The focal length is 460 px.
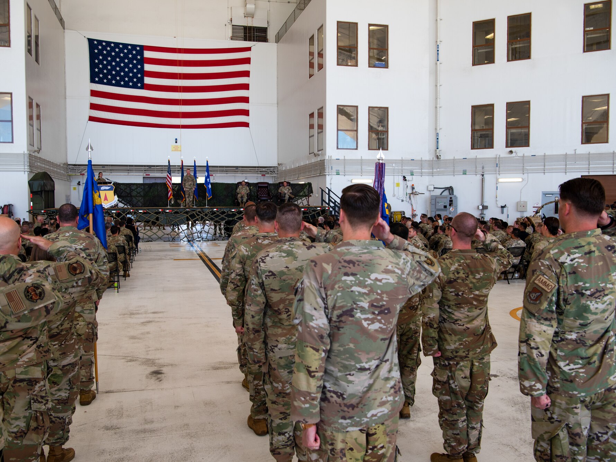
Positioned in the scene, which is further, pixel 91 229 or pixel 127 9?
pixel 127 9

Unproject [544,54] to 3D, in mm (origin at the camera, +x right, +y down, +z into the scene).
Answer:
(9759, -7278, 19150)

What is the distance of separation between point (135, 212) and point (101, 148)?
7.50m

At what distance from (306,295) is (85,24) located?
28621 millimetres

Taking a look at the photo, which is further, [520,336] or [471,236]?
[471,236]

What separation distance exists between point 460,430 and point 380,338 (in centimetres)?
169

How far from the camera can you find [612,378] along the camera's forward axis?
2593mm

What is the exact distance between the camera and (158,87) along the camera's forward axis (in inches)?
1017

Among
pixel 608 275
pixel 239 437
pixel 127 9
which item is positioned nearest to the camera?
pixel 608 275

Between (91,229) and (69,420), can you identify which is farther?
(91,229)

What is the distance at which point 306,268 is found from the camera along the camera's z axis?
7.20 ft

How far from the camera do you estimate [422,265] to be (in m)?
2.37

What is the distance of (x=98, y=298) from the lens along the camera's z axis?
4.44 metres

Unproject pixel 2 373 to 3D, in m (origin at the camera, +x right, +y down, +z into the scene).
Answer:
(-1.84, 0.86, 2.71)

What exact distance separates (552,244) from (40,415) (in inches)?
131

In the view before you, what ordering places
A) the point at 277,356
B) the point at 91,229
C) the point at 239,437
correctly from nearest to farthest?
the point at 277,356, the point at 239,437, the point at 91,229

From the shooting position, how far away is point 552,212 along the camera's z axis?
19.7 metres

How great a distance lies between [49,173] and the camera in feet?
69.0

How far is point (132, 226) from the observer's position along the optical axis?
53.6 feet

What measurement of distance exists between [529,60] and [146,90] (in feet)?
63.9

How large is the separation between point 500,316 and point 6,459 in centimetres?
733

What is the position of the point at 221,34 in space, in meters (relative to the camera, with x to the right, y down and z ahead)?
(-5.18, -11.77, 27.25)

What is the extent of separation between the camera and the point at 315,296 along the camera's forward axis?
2.13 metres
